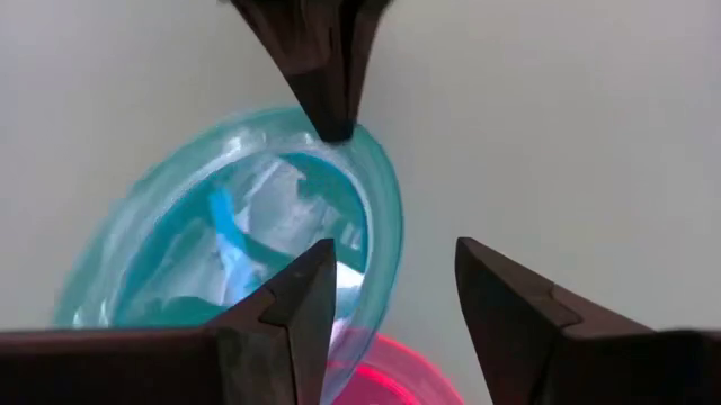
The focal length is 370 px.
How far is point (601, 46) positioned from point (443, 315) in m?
0.264

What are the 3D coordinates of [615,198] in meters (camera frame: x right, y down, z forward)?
(0.176, -0.003, 0.248)

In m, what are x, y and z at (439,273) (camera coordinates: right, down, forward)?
(0.048, 0.042, 0.215)

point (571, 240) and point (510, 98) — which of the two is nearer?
point (571, 240)

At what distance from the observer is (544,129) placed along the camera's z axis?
262 mm

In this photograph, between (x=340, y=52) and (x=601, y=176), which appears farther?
(x=601, y=176)

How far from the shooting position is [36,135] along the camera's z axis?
0.725 ft

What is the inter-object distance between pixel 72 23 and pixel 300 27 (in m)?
0.216

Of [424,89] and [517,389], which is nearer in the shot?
[517,389]

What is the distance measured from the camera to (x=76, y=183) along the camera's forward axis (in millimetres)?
212

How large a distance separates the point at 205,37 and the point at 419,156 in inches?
6.92

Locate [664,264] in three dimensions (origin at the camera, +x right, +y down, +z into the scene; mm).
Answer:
(197, 40, 232)

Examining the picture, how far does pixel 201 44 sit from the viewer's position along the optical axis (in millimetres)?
259

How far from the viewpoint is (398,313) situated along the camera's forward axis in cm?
20.4

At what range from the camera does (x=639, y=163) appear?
0.261 m

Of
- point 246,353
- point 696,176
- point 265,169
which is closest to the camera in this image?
point 246,353

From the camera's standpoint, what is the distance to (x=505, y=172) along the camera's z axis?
9.66 inches

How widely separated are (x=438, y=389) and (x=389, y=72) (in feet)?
0.685

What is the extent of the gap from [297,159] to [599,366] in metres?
0.197

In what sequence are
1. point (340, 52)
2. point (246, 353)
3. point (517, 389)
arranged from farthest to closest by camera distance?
point (340, 52) > point (517, 389) > point (246, 353)

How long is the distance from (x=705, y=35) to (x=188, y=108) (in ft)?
1.415

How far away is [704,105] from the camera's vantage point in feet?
0.947

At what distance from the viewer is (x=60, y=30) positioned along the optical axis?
0.251 meters
